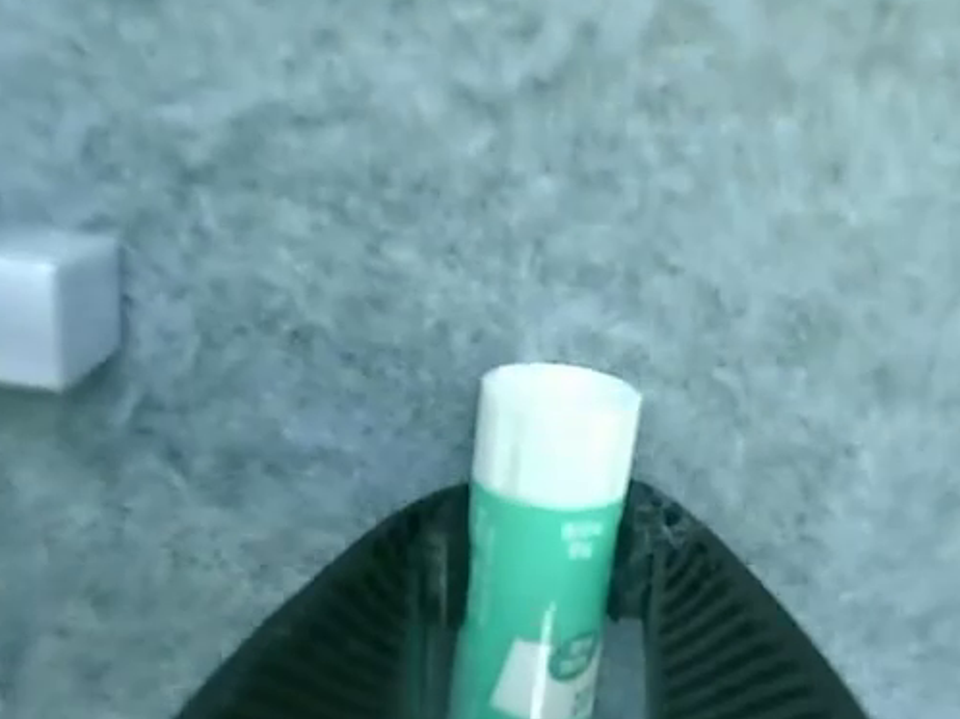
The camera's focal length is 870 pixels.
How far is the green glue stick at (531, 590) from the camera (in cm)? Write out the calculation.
Physical size ≈ 1.7 cm
Endpoints: (469, 584), (606, 599)
Size in pixels = √((606 − 469)² + (599 − 584)²) = 138 px
Distance = focal length × physical size ÷ size in pixels = 870 × 1.7 ÷ 138 = 10.7 cm
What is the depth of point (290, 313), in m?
0.113
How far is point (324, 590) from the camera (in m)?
0.097
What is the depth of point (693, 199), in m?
0.108
